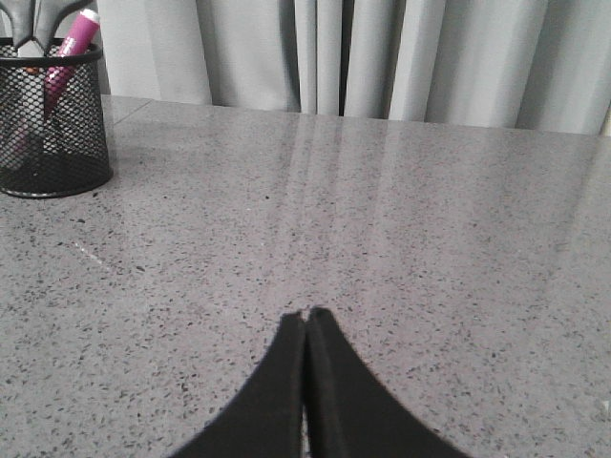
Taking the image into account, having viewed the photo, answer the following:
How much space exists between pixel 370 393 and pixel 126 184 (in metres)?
0.33

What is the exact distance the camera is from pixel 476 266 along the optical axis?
0.29m

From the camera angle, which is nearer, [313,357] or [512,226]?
[313,357]

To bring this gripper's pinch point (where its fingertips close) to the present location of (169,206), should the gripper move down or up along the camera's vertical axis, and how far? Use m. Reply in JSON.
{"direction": "up", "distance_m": 0.041}

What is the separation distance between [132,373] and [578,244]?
0.29 m

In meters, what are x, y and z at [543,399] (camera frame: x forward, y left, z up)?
(0.201, -0.100, -0.077)

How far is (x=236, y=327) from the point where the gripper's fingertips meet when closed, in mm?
119

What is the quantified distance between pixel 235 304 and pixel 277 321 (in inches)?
0.99

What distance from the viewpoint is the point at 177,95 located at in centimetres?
59.3

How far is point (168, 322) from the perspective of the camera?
0.747 ft

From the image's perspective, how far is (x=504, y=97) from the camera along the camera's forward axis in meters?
0.58

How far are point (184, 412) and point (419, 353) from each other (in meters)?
0.11

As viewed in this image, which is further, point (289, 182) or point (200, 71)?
point (200, 71)

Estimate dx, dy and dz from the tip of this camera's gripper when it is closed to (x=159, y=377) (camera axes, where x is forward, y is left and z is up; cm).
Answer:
(8.1, 6.4, -3.5)

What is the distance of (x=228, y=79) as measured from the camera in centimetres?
61.6

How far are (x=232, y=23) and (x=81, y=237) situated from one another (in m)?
0.39

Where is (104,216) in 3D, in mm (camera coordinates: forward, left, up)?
(318, 138, 2)

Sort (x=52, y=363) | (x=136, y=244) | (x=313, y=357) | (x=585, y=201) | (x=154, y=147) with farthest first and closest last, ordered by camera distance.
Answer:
(x=154, y=147) → (x=585, y=201) → (x=136, y=244) → (x=52, y=363) → (x=313, y=357)

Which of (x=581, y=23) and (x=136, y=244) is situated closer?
(x=136, y=244)

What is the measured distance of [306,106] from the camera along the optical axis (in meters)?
0.60

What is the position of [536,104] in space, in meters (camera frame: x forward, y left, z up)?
(0.595, -0.286, 0.145)

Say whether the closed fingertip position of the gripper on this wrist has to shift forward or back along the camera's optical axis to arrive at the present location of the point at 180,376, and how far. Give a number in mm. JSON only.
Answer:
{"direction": "forward", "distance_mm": 81}

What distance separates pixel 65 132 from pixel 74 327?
0.565 ft

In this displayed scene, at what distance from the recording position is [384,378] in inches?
8.12

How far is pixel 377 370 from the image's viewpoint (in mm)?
209

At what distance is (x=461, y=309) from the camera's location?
25.2 centimetres

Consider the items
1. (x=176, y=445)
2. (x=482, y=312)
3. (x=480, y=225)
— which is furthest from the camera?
(x=480, y=225)
